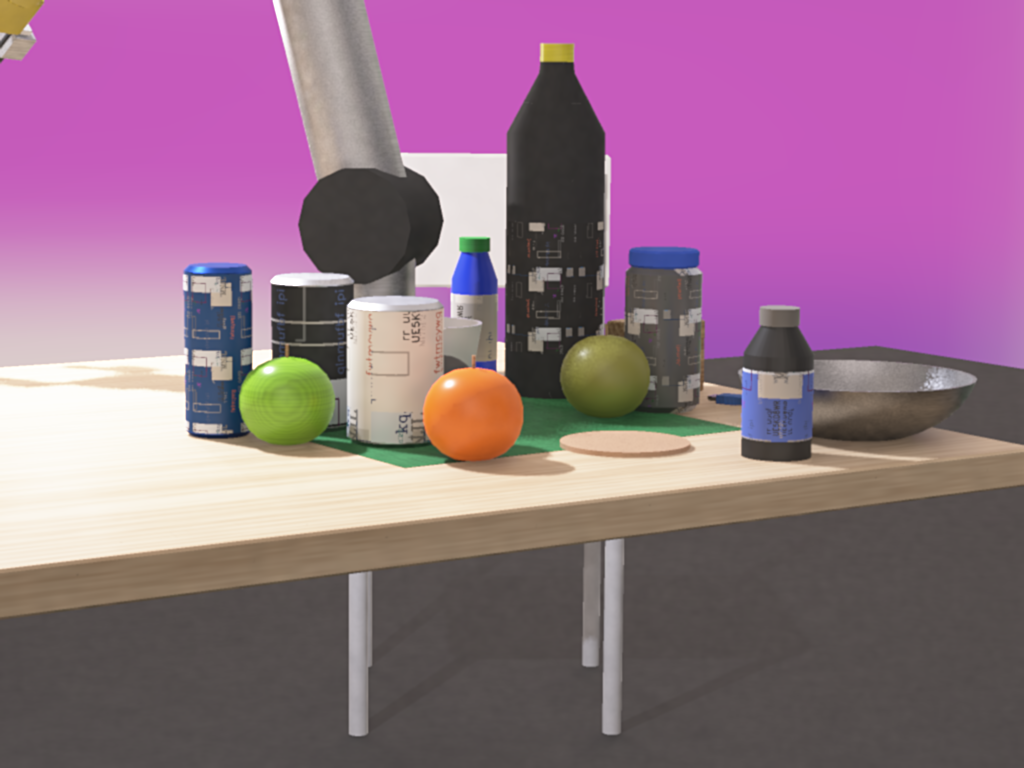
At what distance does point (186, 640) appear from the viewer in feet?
12.39

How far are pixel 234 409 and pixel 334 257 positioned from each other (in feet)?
0.82

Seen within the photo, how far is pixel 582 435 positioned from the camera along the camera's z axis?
1703 millimetres

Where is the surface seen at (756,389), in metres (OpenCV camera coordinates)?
(0.182, 0.004, 1.617)

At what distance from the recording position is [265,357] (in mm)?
2189

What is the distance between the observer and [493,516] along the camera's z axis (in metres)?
1.42

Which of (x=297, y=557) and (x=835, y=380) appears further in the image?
(x=835, y=380)

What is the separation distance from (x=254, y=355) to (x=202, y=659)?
5.102 ft

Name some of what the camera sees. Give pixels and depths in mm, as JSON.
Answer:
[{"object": "can", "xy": [216, 347], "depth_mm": 1681}]

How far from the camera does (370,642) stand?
11.867 feet

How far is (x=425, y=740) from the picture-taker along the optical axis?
3.22 m

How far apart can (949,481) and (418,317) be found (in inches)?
16.54

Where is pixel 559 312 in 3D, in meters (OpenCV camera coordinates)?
(0.042, -0.063, 1.911)

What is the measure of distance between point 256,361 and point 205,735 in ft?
4.02

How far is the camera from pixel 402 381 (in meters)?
1.65

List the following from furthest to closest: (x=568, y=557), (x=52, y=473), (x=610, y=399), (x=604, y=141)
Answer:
(x=568, y=557)
(x=604, y=141)
(x=610, y=399)
(x=52, y=473)

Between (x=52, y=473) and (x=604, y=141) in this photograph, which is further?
(x=604, y=141)

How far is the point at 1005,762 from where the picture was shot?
10.314 feet
